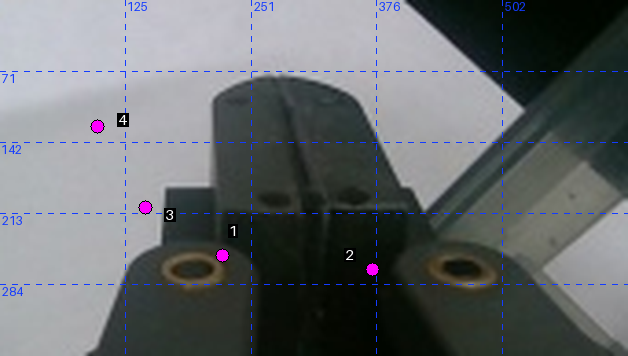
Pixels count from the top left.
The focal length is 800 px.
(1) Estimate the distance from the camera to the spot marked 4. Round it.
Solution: 11 inches.
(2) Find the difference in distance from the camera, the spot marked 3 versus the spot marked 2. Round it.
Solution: Roughly 7 inches.
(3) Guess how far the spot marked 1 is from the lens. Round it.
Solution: Its depth is about 3 inches.
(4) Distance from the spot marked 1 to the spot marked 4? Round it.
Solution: Estimated: 8 inches.
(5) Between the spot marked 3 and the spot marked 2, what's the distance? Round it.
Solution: Just about 7 inches.
